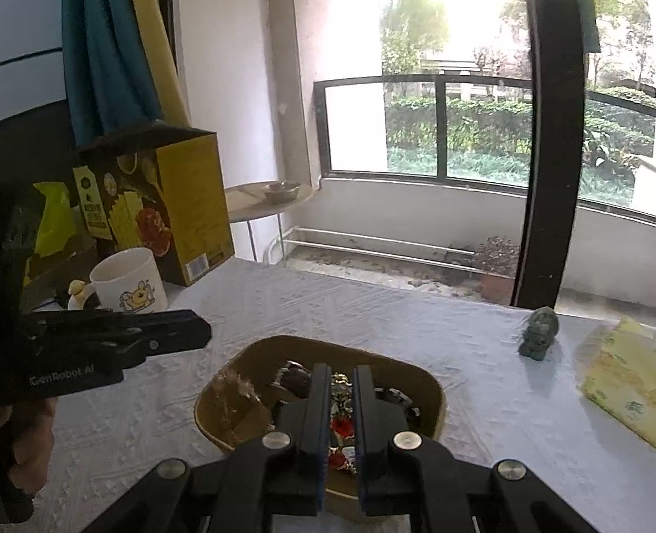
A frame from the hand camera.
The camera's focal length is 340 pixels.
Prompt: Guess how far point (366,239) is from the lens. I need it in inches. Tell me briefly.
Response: Point (366,239) appears at a camera distance of 83.9 in.

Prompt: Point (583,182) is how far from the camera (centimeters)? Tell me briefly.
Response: The depth of point (583,182) is 144.0 cm.

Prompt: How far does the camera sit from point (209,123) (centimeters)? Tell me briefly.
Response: The camera sees point (209,123) at a depth of 150.5 cm.

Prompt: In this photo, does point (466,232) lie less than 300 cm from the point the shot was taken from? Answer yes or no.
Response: yes

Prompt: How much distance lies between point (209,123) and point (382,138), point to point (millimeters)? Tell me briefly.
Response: distance from point (209,123) to point (382,138) is roughly 1012 mm

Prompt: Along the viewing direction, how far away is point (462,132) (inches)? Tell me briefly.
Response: Relative to the camera, point (462,132) sits at a depth of 66.6 in.

